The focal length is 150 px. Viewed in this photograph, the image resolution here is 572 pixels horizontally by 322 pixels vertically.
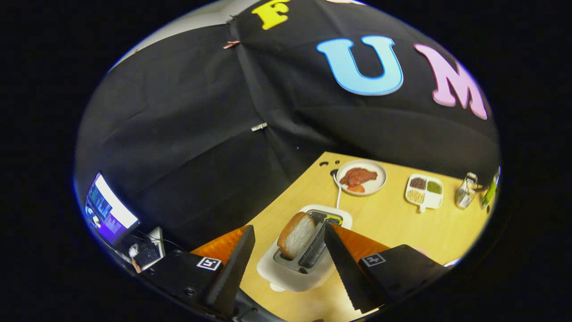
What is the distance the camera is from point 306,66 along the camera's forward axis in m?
0.51

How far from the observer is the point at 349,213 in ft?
1.42

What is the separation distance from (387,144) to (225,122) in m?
0.83

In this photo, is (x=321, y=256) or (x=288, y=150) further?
(x=288, y=150)

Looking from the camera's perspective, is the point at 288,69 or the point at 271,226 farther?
the point at 288,69

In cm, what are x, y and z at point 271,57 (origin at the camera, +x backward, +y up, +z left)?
(-56.2, 66.7, 9.8)

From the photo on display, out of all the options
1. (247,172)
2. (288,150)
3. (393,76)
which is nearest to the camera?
(393,76)

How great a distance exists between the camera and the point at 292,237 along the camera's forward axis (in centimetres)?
20.5

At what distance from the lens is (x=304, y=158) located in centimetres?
98.2

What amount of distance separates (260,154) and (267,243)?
637mm

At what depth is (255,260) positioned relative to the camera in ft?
1.20

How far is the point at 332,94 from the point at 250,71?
54.3cm

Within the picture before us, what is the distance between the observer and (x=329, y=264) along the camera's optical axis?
0.17 meters

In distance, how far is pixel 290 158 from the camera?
0.99 meters

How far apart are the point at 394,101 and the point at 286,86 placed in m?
0.54

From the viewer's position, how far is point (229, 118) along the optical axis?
737 millimetres

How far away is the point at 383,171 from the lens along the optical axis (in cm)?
50.9

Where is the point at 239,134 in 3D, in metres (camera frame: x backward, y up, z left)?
(-0.800, 0.213, 0.294)

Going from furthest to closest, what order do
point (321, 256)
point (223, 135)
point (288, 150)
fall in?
point (288, 150) > point (223, 135) > point (321, 256)

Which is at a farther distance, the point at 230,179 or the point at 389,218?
the point at 230,179

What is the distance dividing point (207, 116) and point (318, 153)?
688 millimetres

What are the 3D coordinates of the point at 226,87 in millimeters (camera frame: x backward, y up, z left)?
(-676, 530, 370)

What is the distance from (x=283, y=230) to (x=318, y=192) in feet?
1.22
